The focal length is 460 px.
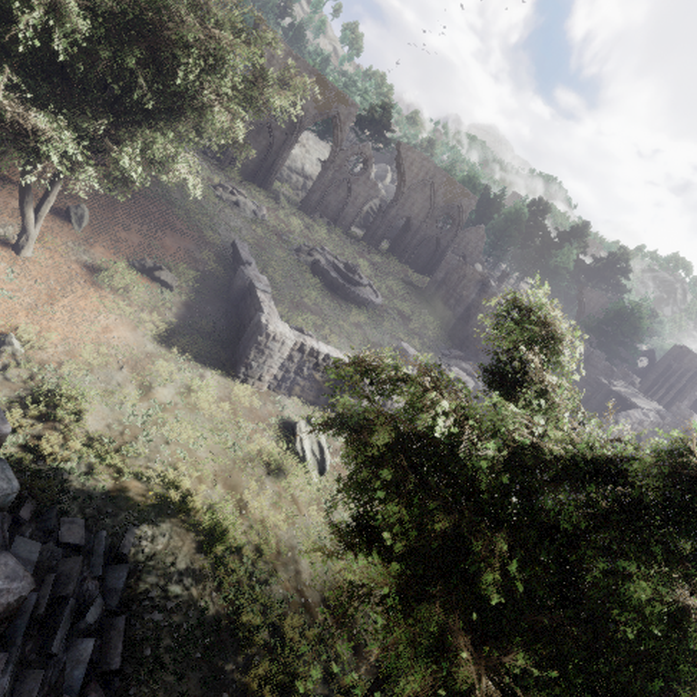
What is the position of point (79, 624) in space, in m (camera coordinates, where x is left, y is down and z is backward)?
(4.49, 4.63, -8.02)

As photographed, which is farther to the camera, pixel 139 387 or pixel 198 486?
pixel 139 387

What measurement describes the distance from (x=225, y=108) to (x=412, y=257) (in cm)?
3667

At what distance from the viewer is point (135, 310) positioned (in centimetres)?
1634

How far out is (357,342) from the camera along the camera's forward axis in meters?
26.4

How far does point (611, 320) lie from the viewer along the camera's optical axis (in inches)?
1639

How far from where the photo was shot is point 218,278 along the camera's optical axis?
2166 cm

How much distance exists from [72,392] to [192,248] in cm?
1164

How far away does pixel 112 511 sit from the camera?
10.7m

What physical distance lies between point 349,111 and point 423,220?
13.1 m

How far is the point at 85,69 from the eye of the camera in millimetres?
12083

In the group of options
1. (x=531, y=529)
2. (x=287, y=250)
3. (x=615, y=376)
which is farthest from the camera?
(x=615, y=376)

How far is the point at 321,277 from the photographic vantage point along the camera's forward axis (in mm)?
29731

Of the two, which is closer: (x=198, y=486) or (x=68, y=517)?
(x=68, y=517)

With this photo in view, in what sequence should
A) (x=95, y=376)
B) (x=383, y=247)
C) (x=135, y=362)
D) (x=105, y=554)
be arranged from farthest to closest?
(x=383, y=247) > (x=135, y=362) > (x=95, y=376) > (x=105, y=554)

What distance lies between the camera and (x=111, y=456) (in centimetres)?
1174

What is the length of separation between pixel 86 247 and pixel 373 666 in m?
16.4

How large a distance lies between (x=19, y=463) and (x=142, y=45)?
969cm

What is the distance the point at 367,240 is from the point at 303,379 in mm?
29429

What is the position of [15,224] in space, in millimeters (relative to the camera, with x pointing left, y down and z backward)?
(10863, -4080, -15609)

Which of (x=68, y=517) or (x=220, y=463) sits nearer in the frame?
(x=68, y=517)

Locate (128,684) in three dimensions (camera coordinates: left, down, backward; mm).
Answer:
(3844, 5904, -8358)

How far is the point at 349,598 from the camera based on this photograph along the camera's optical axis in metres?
6.18
